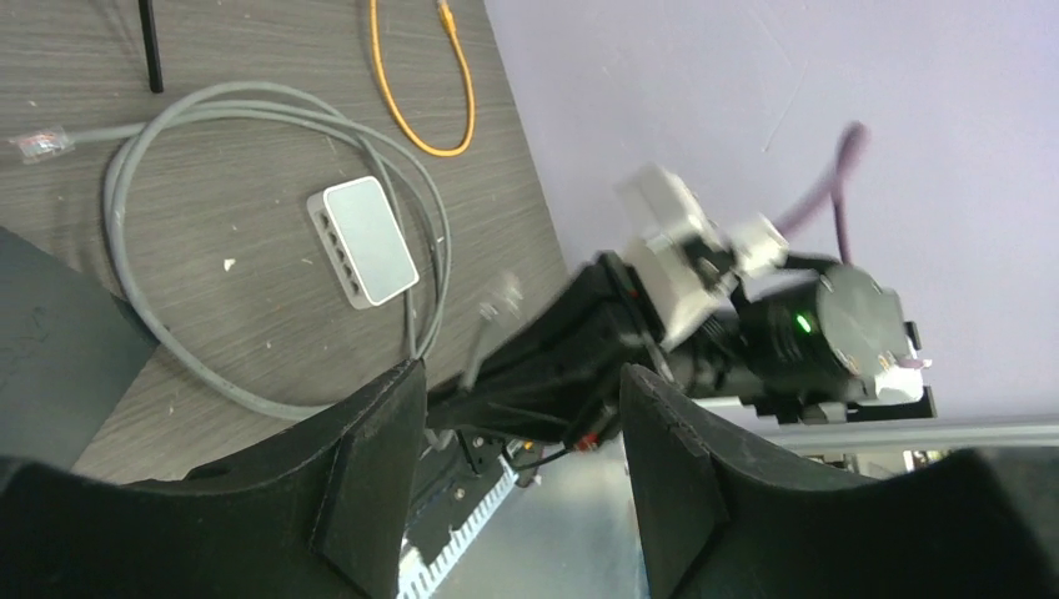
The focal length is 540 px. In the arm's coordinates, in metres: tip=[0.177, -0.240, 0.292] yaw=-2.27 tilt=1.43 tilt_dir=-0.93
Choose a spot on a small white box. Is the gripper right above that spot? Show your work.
Small white box: at (365, 248)
Going straight down, the gripper lands at: (99, 445)
Offset right in the image ~ 0.143 m
Offset up in the image ~ 0.183 m
Image right, in the arm's axes = (cos(yaw), sin(yaw)) = (cos(-2.27), sin(-2.27)) = (-0.644, -0.765)
Image up, in the arm's axes = (-sin(yaw), cos(yaw)) = (0.765, -0.644)
Move = offset right * image right + offset up * image up = 0.143 * (-0.644, -0.765) + 0.183 * (0.765, -0.644) = (0.048, -0.227) m
New position = tip + move = (0.177, -0.240) + (0.048, -0.227) = (0.225, -0.467) m
Length of the move = sqrt(0.048**2 + (-0.227)**2) = 0.232 m
Lined up (within 0.02 m)? 0.232 >= 0.02, so no
